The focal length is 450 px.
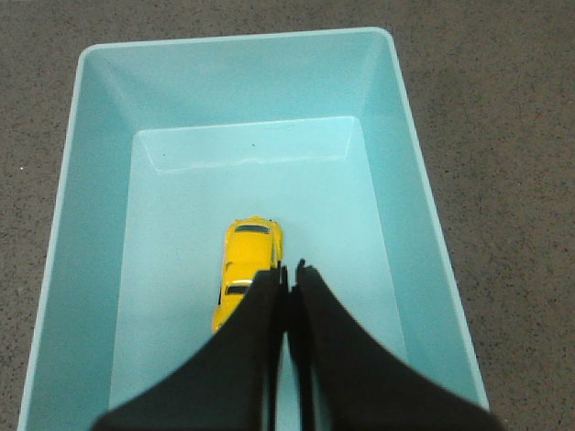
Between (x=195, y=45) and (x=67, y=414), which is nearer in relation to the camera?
(x=67, y=414)

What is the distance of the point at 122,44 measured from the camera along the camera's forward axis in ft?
1.127

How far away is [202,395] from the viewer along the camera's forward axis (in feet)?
0.211

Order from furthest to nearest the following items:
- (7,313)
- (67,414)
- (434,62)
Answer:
1. (434,62)
2. (7,313)
3. (67,414)

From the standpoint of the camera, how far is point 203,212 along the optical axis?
1.302 feet

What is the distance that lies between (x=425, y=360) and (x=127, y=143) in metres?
0.307

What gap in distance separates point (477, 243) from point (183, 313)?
0.250m

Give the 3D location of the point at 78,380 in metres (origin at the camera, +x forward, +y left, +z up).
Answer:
(0.292, 0.132, -0.104)

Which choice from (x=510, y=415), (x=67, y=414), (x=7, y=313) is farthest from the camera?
(x=7, y=313)

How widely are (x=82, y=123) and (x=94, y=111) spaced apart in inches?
0.98

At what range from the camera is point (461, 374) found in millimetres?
256

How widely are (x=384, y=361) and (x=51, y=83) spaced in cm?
49.2

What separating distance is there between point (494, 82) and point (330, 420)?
0.480 metres

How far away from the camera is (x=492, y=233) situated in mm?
390

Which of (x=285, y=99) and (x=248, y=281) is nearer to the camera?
(x=248, y=281)

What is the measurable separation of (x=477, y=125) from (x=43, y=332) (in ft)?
1.313

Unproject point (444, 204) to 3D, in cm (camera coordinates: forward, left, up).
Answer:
(40.2, -13.9, 1.0)

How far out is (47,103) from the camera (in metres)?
0.451

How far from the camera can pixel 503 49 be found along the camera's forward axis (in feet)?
1.578

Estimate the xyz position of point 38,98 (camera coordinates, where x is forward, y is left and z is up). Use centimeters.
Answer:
(45.4, 25.2, 11.9)

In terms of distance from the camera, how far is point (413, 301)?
0.324 meters

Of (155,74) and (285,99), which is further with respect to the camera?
(285,99)

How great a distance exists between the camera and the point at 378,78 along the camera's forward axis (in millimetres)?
369
